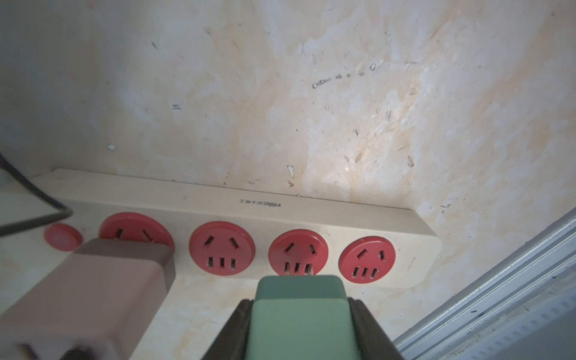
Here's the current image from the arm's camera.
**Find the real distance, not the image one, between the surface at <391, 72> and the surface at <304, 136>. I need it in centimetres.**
5.7 centimeters.

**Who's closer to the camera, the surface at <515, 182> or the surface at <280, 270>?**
The surface at <280, 270>.

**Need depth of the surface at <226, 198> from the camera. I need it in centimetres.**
12.2 centimeters.

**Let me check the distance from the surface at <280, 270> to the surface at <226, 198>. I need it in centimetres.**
5.2 centimeters.

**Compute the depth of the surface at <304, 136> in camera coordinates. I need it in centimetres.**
12.2 centimeters.

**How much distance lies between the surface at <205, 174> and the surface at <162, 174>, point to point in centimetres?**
2.6 centimeters.

